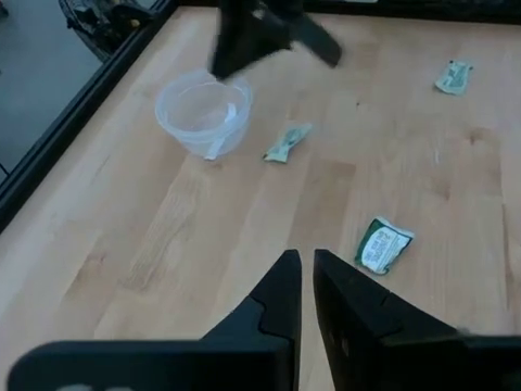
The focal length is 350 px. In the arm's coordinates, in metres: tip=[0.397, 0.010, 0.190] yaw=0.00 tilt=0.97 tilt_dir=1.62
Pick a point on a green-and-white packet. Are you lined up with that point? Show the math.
Green-and-white packet: pixel (388, 239)
Where the gripper would land if lowered straight down: (303, 373)
Offset right in the picture ≈ 0.082 m
Offset up in the picture ≈ 0.107 m
Picture right, in the arm's axes = (cos(yaw), sin(yaw)) = (cos(0.00), sin(0.00)) = (1.000, 0.000)
Picture up, in the arm's axes = (-sin(yaw), cos(yaw)) = (0.000, 1.000)
Move = offset right · picture right + offset up · picture up = 0.082 · (1.000, 0.000) + 0.107 · (0.000, 1.000) = (0.082, 0.107) m
Goal = tip + move = (0.397, 0.010) + (0.082, 0.107) = (0.479, 0.117) m
Distance to move = √(0.082² + 0.107²) = 0.135 m
Lined up (within 0.02 m)? 0.135 ≥ 0.02, so no
